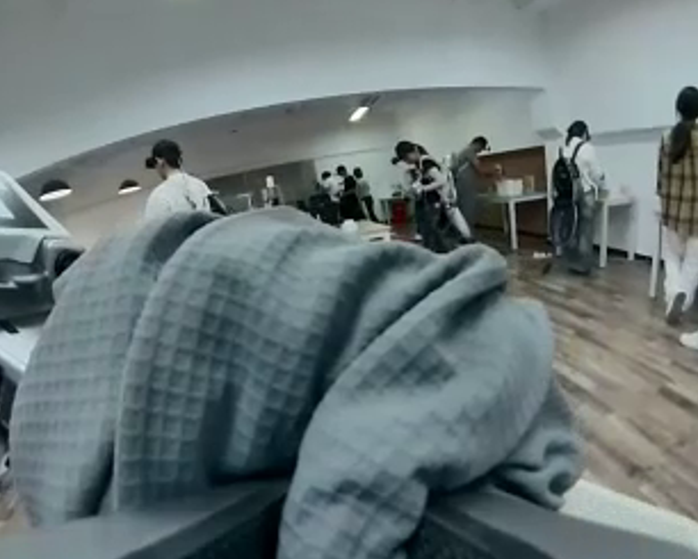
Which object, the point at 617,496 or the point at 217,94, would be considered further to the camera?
the point at 217,94

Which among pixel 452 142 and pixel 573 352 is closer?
pixel 573 352

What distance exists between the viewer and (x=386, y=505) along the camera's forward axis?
7.4 cm

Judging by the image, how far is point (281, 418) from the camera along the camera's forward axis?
0.088 meters

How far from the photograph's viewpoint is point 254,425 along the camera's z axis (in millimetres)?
88

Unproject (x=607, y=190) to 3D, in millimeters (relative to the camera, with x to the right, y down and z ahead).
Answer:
(2823, -1013, 3260)

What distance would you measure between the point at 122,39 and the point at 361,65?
7.954 feet

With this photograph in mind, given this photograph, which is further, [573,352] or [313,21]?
[313,21]

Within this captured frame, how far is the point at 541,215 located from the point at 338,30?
11.439 ft

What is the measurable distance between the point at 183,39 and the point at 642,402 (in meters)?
4.537

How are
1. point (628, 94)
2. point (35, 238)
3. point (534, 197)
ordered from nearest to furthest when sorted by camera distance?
point (35, 238) < point (628, 94) < point (534, 197)

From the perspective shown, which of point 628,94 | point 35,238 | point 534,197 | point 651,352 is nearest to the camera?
point 35,238

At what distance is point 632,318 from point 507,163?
3.033 meters

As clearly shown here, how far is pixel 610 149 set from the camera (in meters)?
3.284

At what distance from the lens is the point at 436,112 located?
457.1 centimetres

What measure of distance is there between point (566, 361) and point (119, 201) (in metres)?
5.195

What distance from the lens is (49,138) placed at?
2718 millimetres

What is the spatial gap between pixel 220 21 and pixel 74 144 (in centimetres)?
190.3

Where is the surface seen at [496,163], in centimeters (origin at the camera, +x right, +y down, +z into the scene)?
(207.6, -166.4, 460.9)

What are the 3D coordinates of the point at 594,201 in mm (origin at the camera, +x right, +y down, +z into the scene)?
(2564, -848, 3187)

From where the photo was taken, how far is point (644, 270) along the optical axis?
9.772ft

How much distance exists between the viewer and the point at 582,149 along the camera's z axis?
3.107 m

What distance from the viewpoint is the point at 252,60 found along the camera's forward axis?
120.78 inches
